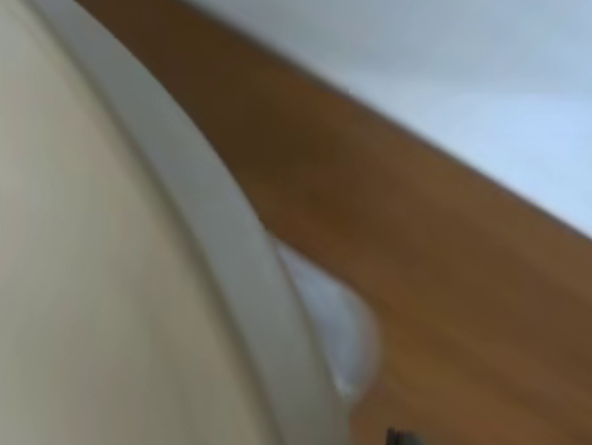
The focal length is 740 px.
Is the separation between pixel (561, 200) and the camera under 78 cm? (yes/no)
yes
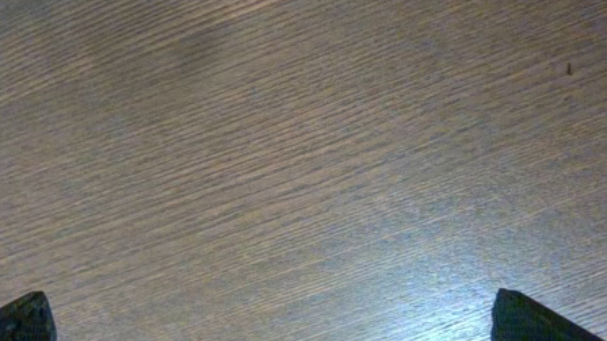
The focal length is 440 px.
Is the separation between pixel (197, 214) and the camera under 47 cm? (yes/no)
yes
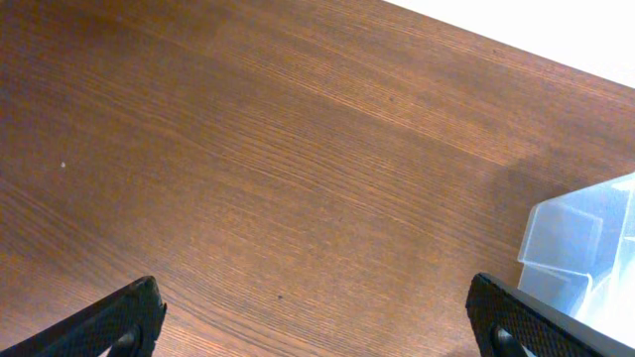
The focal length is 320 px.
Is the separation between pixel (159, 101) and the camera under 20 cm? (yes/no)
no
